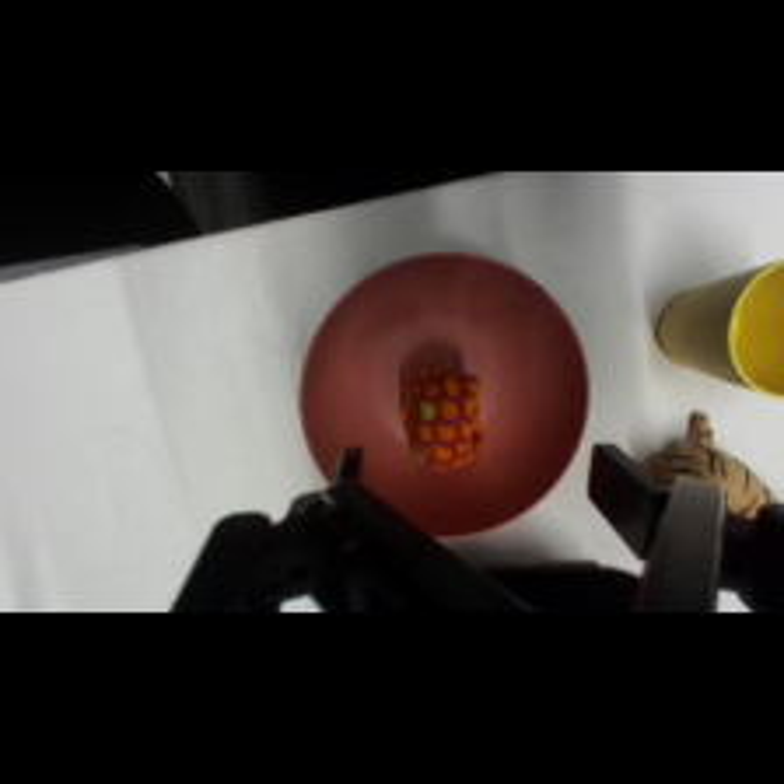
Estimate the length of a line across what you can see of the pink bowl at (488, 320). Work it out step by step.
Physical size: about 17.2 cm
Edge pixels: (324, 322), (571, 454)
Apparent size = sqrt((571 - 324)^2 + (454 - 322)^2) = 280 px
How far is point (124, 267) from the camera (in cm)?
30.0
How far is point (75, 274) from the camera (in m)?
0.301
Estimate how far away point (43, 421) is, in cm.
31.6
